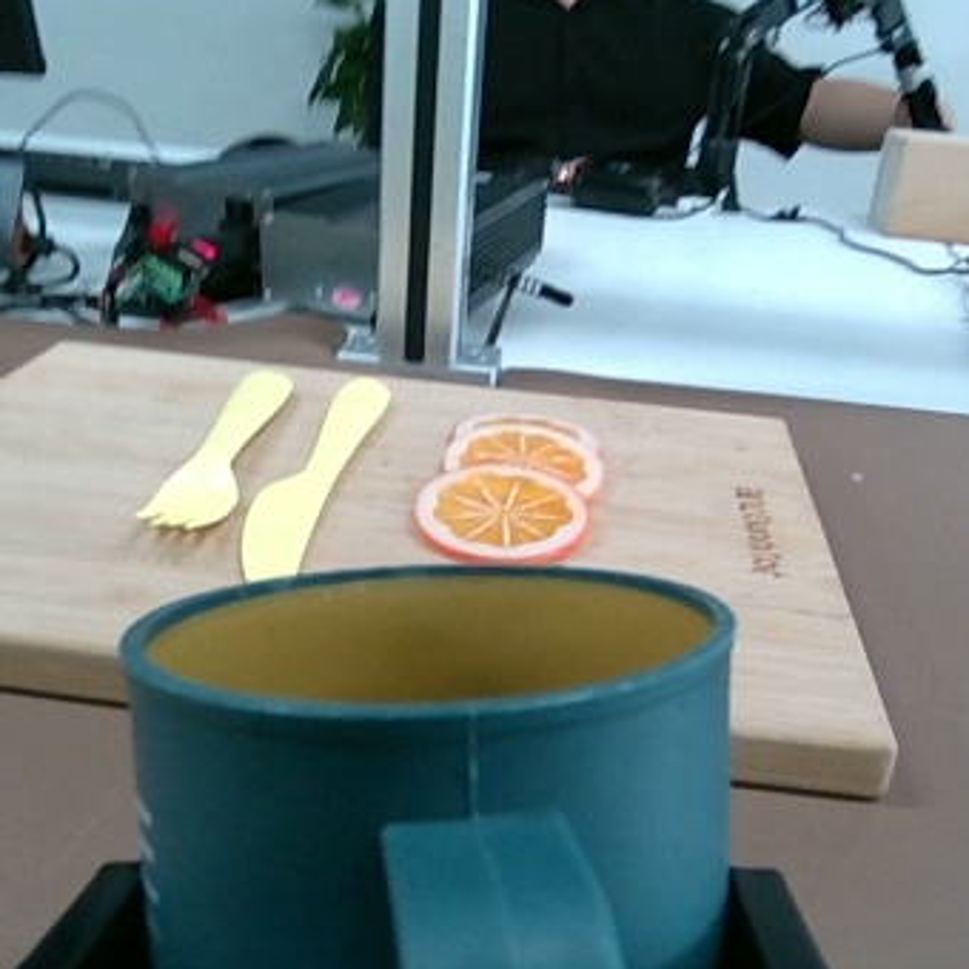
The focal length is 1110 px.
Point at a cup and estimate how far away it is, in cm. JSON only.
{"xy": [434, 788], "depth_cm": 10.7}
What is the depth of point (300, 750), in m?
0.107
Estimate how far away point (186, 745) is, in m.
0.113
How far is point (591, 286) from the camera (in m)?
0.788
